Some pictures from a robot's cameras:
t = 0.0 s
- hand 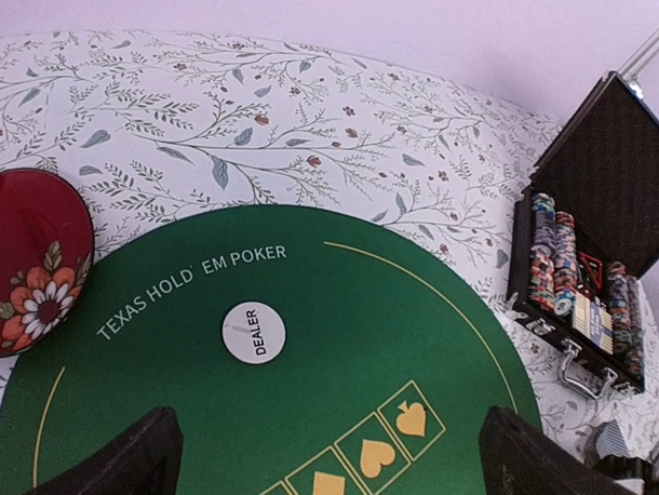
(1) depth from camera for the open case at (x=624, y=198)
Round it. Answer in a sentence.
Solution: The distance between the lens and the open case at (x=624, y=198) is 17 inches.
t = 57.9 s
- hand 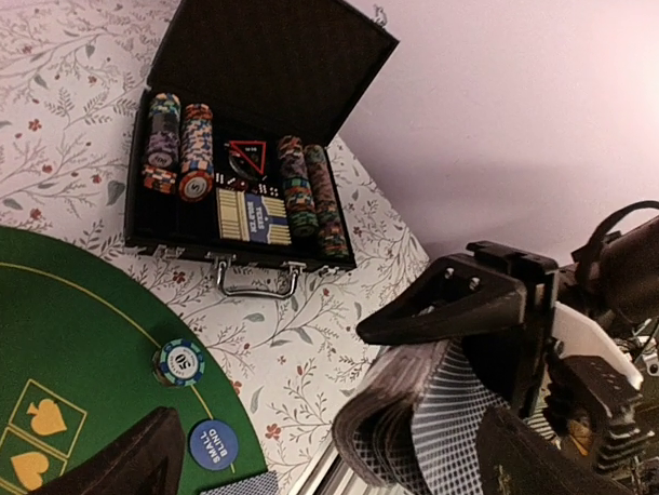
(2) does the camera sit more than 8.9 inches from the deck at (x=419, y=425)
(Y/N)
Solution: N
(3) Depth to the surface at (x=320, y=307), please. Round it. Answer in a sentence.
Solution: From where the picture was taken, the surface at (x=320, y=307) is about 18 inches away.
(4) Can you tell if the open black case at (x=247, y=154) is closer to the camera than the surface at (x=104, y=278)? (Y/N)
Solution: N
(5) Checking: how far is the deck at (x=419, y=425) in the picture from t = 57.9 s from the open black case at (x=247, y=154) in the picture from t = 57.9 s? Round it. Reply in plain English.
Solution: Straight-line distance, the deck at (x=419, y=425) in the picture from t = 57.9 s to the open black case at (x=247, y=154) in the picture from t = 57.9 s: 16 inches.
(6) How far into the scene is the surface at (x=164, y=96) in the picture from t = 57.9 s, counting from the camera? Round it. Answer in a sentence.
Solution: The distance between the camera and the surface at (x=164, y=96) in the picture from t = 57.9 s comes out to 15 inches.
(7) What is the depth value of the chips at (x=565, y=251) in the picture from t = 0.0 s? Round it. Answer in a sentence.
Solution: The depth at the chips at (x=565, y=251) in the picture from t = 0.0 s is 16 inches.
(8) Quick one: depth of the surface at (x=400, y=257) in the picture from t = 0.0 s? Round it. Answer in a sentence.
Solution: Relative to the camera, the surface at (x=400, y=257) in the picture from t = 0.0 s sits at a depth of 14 inches.
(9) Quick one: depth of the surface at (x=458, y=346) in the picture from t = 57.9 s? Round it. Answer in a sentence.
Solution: The picture puts the surface at (x=458, y=346) in the picture from t = 57.9 s at a depth of 7 inches.
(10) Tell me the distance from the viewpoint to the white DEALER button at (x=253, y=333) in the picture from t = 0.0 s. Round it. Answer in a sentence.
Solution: Seen from the camera, the white DEALER button at (x=253, y=333) in the picture from t = 0.0 s lies at a depth of 10 inches.
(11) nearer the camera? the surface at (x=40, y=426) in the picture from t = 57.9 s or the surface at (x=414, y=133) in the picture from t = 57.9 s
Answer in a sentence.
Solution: Of the two, the surface at (x=40, y=426) in the picture from t = 57.9 s and the surface at (x=414, y=133) in the picture from t = 57.9 s, the one nearest the camera is the surface at (x=40, y=426) in the picture from t = 57.9 s.
